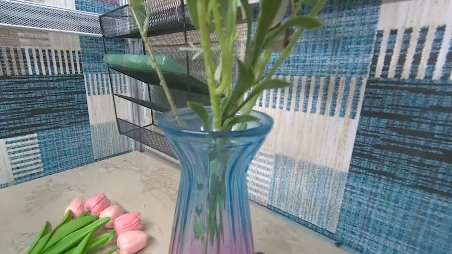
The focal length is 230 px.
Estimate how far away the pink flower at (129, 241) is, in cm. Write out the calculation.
True size: about 4.2 cm
Edge pixels: (119, 246), (146, 235)
Size in pixels = sqrt((146 - 119)^2 + (246 - 235)^2) = 29 px
Distance from the camera = focal length * true size / size in pixels = 230 * 4.2 / 29 = 33.3 cm
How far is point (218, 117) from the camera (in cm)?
16.1
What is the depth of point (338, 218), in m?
0.403
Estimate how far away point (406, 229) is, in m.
0.337
